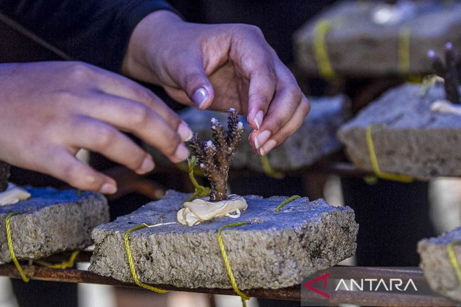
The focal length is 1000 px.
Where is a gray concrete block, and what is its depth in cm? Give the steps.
Location: (244, 246)
Edges: (93, 253), (356, 234)
Span in the image = √((356 - 93)² + (253 - 234)²) = 264 px
Physical span ≈ 18.0 cm
Distance = focal length × physical span / span in the image = 1000 × 18.0 / 264 = 68.2 cm
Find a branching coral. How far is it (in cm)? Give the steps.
Location: (218, 154)
Edges: (209, 200), (229, 109)
Span in the image = √((229 - 209)² + (200 - 109)²) = 93 px
Physical span ≈ 6.7 cm
Distance = focal length × physical span / span in the image = 1000 × 6.7 / 93 = 72.0 cm
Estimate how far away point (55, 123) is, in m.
0.62
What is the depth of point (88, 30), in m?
0.82
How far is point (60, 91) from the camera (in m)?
0.62
